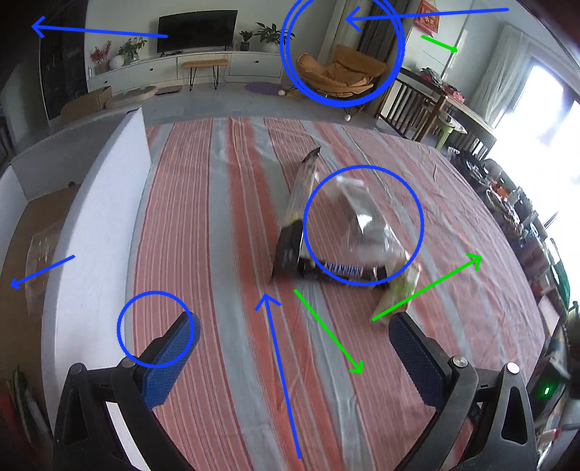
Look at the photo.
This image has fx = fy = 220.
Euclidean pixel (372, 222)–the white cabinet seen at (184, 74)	2528 millimeters
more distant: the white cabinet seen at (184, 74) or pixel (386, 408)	The white cabinet seen at (184, 74)
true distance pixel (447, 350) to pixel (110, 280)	369 millimeters
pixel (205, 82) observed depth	1741 millimeters
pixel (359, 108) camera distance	2015 millimeters
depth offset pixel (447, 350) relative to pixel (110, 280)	70 millimeters
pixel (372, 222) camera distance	265 millimeters
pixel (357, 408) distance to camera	163 millimeters
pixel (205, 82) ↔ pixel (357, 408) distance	2677 millimeters
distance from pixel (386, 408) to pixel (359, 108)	2593 millimeters
